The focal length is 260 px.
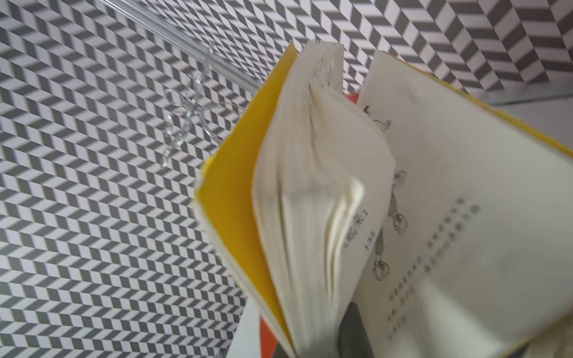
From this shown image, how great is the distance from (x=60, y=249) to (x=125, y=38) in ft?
1.488

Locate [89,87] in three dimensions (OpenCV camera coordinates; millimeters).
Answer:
(-422, -185, 571)

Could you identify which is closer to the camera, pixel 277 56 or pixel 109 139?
pixel 277 56

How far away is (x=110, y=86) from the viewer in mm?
588

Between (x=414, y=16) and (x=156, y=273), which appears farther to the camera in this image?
(x=156, y=273)

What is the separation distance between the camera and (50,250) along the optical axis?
1.884ft

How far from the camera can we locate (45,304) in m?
0.585

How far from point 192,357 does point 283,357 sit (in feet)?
2.791

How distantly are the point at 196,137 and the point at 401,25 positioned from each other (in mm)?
540

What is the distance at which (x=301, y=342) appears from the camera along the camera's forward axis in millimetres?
68

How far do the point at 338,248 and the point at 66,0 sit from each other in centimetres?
75.0

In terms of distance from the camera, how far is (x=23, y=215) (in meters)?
0.548

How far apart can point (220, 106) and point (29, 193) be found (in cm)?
42.9

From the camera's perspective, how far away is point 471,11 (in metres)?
0.246

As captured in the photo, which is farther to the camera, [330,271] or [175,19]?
[175,19]

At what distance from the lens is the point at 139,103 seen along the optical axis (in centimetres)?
61.6

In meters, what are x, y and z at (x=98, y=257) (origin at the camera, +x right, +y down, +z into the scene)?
(-0.431, 0.169, 0.619)

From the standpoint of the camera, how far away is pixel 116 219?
62.6 cm

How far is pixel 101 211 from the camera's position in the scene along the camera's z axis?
60.9 cm

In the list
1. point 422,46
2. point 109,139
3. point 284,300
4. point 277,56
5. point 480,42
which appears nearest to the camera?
point 284,300

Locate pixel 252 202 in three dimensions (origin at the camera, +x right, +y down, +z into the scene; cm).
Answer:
(-0.9, 0.6, 7.5)

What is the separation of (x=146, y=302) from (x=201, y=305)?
141mm

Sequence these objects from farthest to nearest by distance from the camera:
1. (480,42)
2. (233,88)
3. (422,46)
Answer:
(233,88), (422,46), (480,42)
